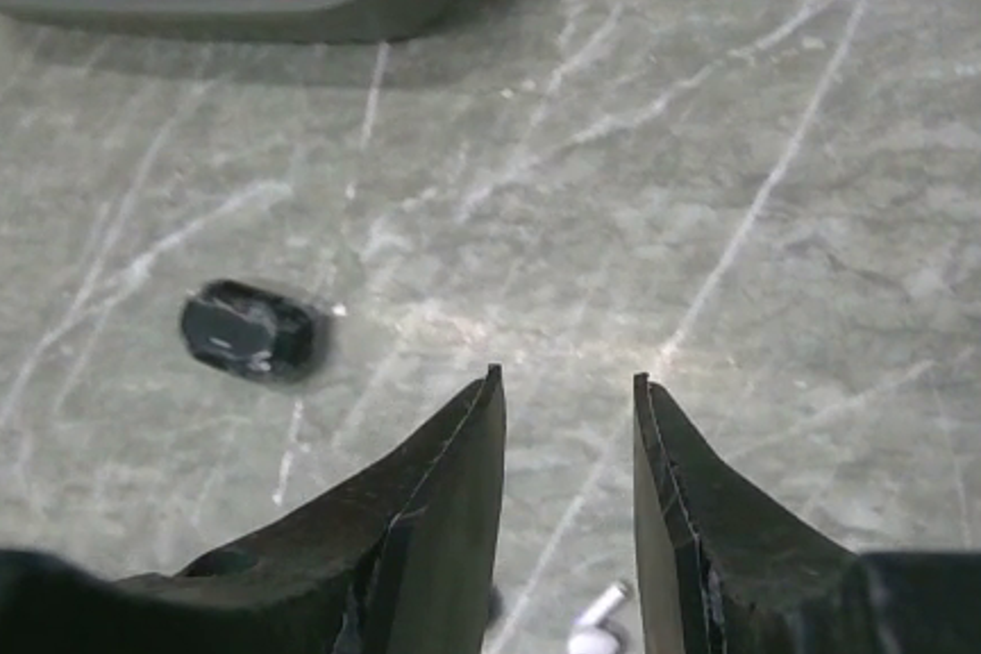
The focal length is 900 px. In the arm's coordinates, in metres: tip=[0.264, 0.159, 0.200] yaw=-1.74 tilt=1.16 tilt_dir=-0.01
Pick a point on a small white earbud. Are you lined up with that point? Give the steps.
Small white earbud: at (596, 648)
Where the gripper would land if lowered vertically: (764, 473)
Gap right in the image ≈ -0.061 m
Gap up in the image ≈ -0.061 m
Image right, in the arm's axes = (cos(yaw), sin(yaw)) = (cos(-1.74), sin(-1.74)) = (-0.168, -0.986)
Image up, in the arm's axes = (-sin(yaw), cos(yaw)) = (0.986, -0.168)
Move = gap right × image right + gap up × image up = -0.061 × (-0.168, -0.986) + (-0.061) × (0.986, -0.168) = (-0.050, 0.070) m
Target = tip + move = (0.264, 0.159) + (-0.050, 0.070) = (0.214, 0.229) m
Length of the move = √((-0.050)² + 0.070²) = 0.086 m
Lined up (within 0.02 m)? 0.086 ≥ 0.02, so no
